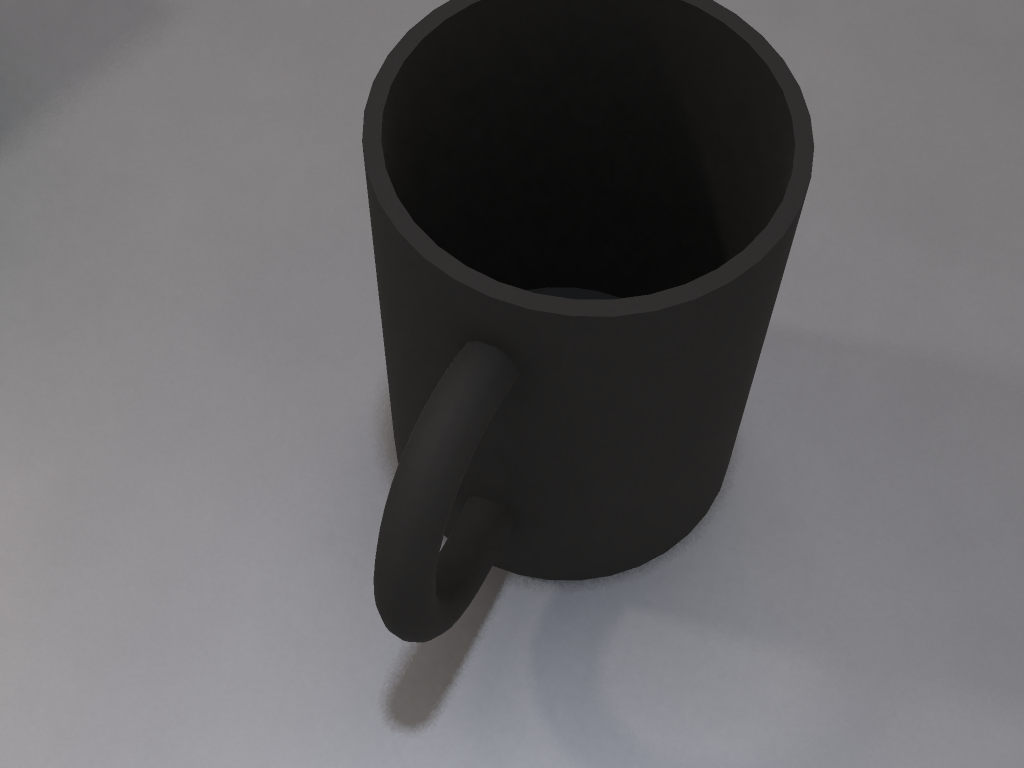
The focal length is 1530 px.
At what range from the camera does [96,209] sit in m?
0.353

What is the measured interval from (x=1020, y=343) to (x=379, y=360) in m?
0.141

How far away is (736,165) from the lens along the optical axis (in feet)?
0.904

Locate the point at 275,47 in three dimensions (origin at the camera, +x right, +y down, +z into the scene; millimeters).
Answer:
(-59, -83, 379)

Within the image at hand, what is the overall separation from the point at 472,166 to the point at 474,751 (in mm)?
111

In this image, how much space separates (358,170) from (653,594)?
0.125 meters

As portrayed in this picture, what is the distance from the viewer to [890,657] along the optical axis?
29.9 centimetres

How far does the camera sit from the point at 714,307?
9.14 inches

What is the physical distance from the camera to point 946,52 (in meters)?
0.381

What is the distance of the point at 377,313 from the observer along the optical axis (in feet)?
1.112

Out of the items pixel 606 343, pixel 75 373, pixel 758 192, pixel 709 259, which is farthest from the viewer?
pixel 75 373

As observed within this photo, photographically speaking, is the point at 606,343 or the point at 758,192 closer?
the point at 606,343

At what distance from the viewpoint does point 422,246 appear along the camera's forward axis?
0.757 feet

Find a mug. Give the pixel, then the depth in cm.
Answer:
[570, 207], 31.4 cm

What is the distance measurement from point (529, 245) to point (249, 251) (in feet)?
0.221

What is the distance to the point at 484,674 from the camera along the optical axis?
0.972 ft

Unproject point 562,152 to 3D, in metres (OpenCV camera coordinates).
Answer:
(0.010, -0.045, 0.299)

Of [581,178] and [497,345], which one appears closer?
[497,345]
